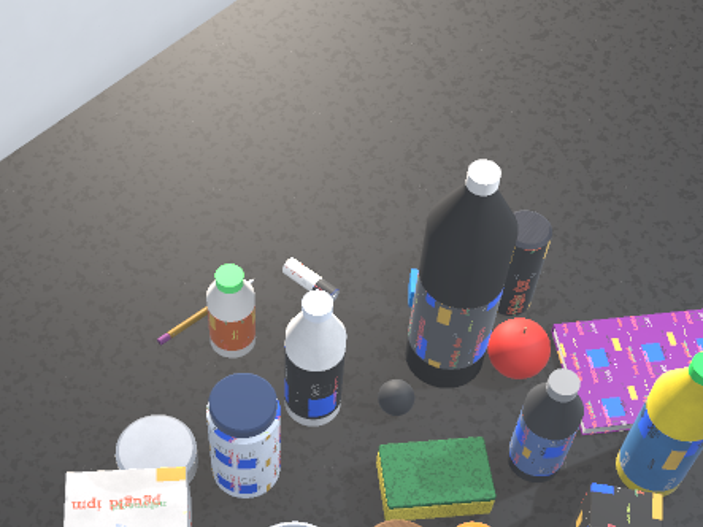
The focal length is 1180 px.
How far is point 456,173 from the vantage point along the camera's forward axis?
1.503 metres

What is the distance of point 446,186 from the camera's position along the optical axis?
149.0 cm

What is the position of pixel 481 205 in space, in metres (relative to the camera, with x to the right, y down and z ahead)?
(0.119, -0.053, 1.104)

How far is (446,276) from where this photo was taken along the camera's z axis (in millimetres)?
1157

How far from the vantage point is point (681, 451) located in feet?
3.822

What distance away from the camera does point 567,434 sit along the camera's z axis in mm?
1169

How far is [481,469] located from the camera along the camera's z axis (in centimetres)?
121.5

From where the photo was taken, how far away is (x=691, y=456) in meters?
1.179

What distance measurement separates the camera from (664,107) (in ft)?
5.211

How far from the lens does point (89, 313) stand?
1349 millimetres
